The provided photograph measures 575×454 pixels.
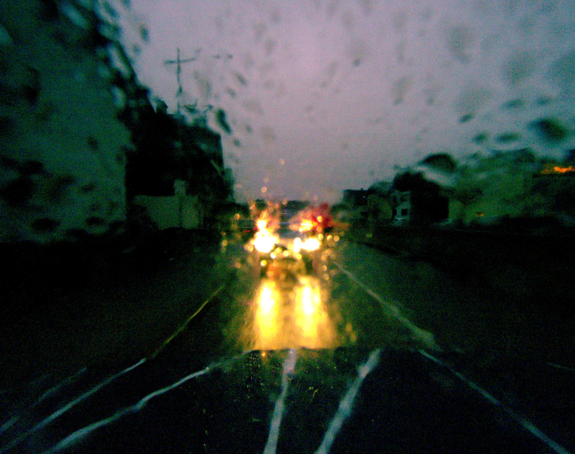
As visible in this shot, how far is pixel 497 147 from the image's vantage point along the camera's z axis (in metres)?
26.4

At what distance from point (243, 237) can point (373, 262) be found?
1326 cm

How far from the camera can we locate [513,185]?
25.0 m

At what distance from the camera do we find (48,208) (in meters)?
8.20

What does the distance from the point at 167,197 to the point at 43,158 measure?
1171cm

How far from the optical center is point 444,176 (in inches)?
1661

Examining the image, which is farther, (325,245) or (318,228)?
(318,228)

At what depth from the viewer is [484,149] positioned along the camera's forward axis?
2823 cm

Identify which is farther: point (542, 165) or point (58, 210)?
point (542, 165)

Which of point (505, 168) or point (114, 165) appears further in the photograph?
point (505, 168)

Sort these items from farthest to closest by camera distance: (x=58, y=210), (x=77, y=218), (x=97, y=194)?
1. (x=97, y=194)
2. (x=77, y=218)
3. (x=58, y=210)

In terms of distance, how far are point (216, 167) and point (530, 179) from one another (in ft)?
102

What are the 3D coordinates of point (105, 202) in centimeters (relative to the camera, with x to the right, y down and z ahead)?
(-746, -99, 1052)

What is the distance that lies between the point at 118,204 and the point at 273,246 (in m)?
7.89

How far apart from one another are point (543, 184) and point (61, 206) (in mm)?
35414

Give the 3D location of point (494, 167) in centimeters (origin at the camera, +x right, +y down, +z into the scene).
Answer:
(2307, -659, 2709)

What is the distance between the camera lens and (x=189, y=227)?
19865 millimetres

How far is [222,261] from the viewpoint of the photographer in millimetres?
10160

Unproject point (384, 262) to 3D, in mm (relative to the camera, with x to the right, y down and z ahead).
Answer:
(3773, 1383, 9615)

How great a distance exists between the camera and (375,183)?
5975cm

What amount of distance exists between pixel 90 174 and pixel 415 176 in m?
46.6

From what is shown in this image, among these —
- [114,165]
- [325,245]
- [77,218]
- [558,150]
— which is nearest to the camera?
[77,218]

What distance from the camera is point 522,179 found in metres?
24.1
